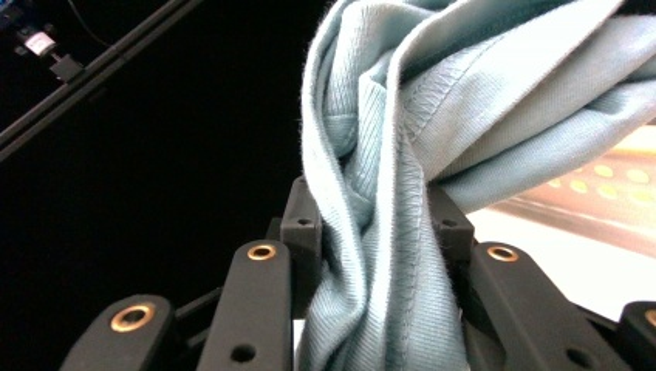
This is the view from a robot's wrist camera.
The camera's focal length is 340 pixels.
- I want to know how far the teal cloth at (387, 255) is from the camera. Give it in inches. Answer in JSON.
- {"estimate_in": 2.8}
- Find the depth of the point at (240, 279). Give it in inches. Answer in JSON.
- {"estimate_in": 2.5}
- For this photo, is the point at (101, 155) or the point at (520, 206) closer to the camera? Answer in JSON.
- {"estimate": "point at (520, 206)"}
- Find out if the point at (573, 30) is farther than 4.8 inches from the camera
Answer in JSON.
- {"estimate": false}
